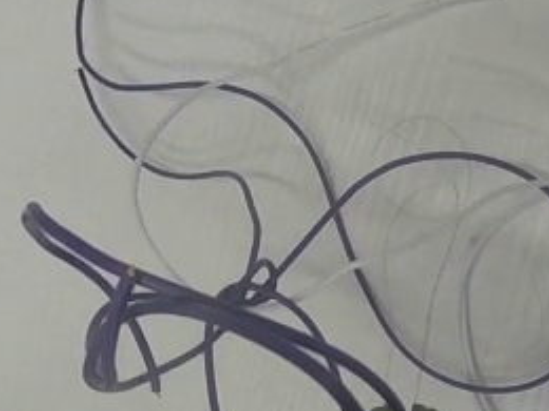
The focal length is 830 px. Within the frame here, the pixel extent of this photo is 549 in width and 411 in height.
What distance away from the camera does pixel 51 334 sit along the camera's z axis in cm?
31.9

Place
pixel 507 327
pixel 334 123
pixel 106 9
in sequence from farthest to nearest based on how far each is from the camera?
1. pixel 106 9
2. pixel 334 123
3. pixel 507 327

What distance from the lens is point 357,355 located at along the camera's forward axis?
264mm

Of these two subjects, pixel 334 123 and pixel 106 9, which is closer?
pixel 334 123

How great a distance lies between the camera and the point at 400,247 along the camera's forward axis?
0.849 ft

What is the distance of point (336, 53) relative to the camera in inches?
10.64

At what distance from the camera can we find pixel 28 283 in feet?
1.062

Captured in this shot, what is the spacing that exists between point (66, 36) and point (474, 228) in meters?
0.163

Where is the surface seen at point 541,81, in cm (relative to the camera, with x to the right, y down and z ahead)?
(7.9, -3.8, 24.1)

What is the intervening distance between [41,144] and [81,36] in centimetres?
4.1

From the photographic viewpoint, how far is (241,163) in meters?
0.284

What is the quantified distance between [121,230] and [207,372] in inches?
2.34

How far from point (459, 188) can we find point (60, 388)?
0.556ft

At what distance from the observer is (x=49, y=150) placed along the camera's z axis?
320 mm

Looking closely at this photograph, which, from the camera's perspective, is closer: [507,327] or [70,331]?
[507,327]

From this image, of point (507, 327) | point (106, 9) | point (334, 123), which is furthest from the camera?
point (106, 9)

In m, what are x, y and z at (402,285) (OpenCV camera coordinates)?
(0.041, 0.025, 0.258)

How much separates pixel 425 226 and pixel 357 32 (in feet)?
0.212

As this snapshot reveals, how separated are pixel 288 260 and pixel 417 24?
85 mm

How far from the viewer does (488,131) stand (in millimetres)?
247

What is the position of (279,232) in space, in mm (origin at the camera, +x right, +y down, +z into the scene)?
(3, 9, 277)

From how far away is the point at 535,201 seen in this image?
0.240 meters
